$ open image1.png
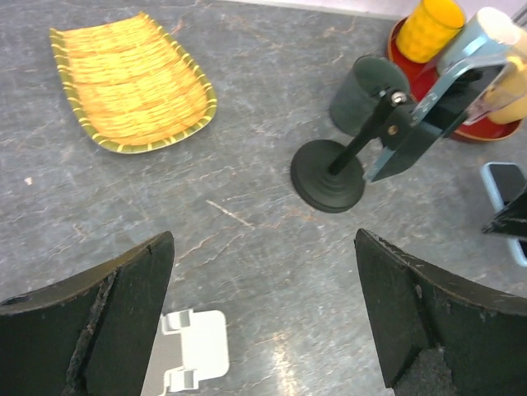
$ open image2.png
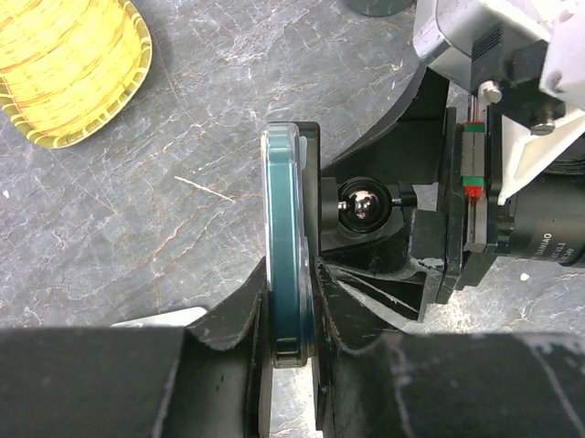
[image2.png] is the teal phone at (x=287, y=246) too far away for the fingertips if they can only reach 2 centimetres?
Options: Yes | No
Yes
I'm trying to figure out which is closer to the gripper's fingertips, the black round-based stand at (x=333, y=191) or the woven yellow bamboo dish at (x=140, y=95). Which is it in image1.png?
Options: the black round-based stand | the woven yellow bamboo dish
the black round-based stand
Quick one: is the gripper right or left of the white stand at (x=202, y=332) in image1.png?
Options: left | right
right
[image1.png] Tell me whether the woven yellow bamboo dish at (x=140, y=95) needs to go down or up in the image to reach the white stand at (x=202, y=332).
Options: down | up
down
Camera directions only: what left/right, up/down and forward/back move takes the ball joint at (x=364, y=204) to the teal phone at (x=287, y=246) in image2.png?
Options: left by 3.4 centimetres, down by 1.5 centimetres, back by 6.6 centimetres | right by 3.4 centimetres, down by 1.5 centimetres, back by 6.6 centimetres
left by 3.4 centimetres, down by 1.5 centimetres, back by 6.6 centimetres
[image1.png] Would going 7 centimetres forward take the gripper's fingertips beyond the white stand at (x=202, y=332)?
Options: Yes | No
Yes
